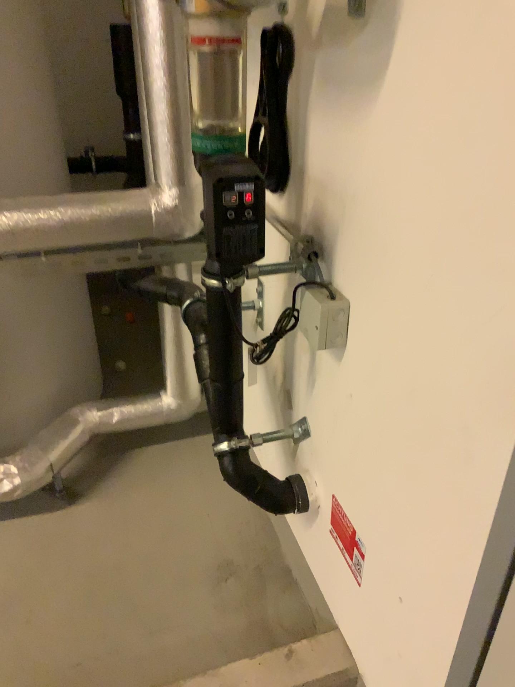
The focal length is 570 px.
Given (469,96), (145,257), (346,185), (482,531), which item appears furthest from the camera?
(145,257)

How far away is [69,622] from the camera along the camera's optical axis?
127 cm

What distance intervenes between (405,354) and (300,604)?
828mm

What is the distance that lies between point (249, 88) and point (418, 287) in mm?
513

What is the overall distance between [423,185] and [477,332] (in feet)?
0.57

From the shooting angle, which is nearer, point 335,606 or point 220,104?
point 220,104

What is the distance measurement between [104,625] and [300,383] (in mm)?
705

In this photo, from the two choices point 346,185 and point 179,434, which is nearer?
point 346,185

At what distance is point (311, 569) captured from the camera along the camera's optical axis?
48.5 inches

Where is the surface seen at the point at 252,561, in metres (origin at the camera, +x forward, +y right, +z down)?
(1.40, -0.01, 0.55)

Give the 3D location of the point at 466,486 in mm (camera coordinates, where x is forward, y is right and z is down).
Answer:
(625, 230, 163)

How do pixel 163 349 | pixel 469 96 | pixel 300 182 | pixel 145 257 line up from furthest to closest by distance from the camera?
pixel 163 349, pixel 145 257, pixel 300 182, pixel 469 96

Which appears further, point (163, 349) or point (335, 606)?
point (163, 349)

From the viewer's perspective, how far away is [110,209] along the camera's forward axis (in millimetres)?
1134

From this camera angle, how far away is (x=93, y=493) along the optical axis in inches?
63.4

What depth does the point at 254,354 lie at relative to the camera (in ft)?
3.24

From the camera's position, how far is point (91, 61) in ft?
7.45

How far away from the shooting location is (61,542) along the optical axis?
1466mm

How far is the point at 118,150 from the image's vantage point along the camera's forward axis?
7.86 feet

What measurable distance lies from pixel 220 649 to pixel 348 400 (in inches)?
26.8

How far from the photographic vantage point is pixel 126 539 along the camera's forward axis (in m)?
1.47

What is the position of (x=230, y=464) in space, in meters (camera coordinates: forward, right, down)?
(1.09, -0.05, 0.24)

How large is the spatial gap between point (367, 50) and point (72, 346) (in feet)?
4.19
